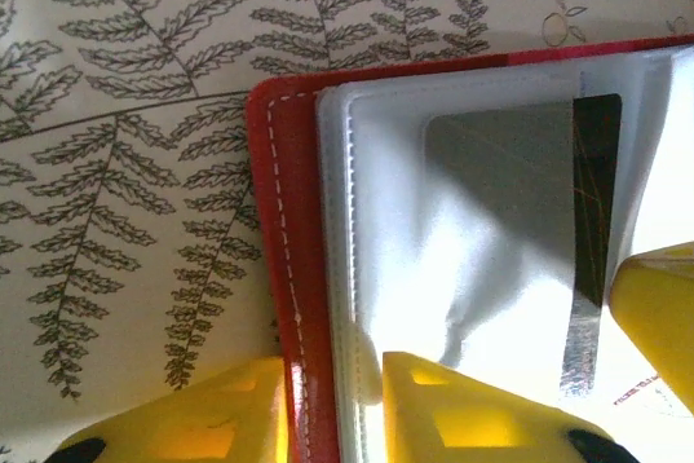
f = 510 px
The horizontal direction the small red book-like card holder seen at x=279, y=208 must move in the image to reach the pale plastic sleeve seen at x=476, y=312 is right.
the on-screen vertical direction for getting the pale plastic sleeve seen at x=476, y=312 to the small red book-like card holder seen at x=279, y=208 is up
